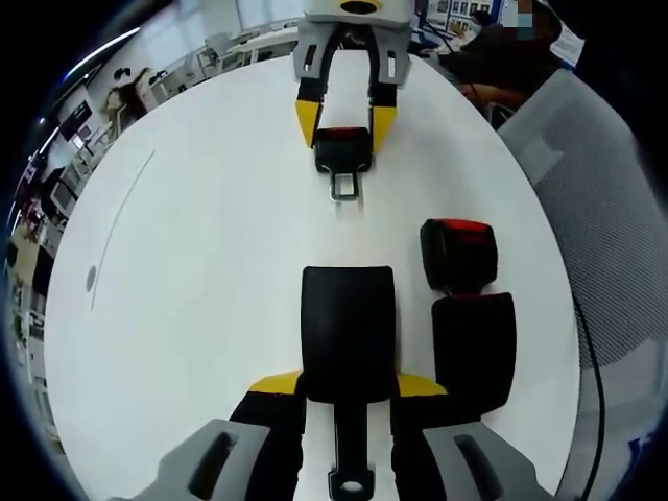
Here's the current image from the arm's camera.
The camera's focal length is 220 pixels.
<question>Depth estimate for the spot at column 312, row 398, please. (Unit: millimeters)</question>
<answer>98</answer>
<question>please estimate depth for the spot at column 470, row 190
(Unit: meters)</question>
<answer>0.179</answer>
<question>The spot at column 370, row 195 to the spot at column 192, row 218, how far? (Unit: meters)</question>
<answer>0.166</answer>
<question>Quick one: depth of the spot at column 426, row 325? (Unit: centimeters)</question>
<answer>13.8</answer>
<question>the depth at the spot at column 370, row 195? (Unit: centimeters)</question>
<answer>17.5</answer>
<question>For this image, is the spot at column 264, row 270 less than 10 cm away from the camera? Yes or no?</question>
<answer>No.</answer>
